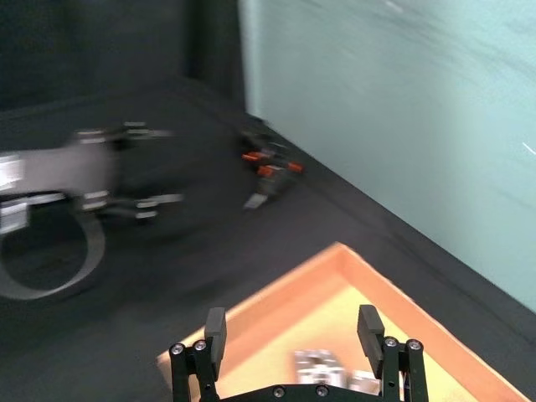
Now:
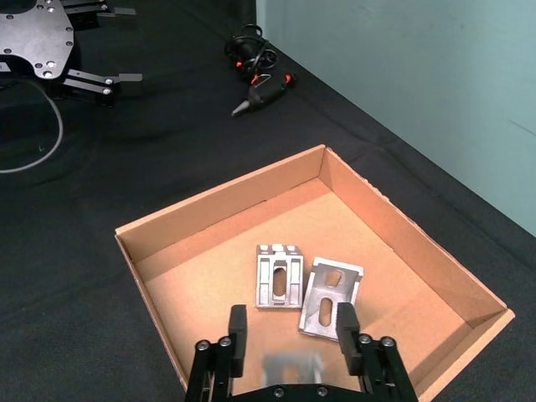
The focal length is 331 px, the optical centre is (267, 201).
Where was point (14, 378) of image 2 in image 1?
out of view
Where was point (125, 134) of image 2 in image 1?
[149, 236]
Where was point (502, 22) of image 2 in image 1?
[476, 106]
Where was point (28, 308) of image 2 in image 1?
out of view
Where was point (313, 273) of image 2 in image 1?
[357, 384]
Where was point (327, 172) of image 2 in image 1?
[346, 268]
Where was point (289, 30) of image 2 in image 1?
[278, 100]
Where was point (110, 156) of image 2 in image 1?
[138, 262]
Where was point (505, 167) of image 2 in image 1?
[494, 229]
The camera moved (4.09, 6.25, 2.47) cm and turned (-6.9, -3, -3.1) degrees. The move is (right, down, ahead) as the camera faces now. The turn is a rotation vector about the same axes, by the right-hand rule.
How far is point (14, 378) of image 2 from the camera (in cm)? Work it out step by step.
Match in image 1: out of view, so can't triangulate
Depth by eye ≈ 20.7 cm
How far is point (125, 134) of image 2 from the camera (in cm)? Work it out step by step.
Match in image 1: (149, 236)
Lens distortion: small
Without the rotation = (149, 236) rotated by (6.9, 3, 3.1) degrees = (168, 190)
Shift in y = 190 - 134 = 56 px
Pixels from centre = 190 - 201 = -11 px
Depth = (focal length · move down - pixels from centre · move ahead) / shift = (331 · 6.25 - (-11) · 2.47) / 56 = (2068.75 - (-27.17)) / 56 = 2095.92 / 56 = 37.4 cm
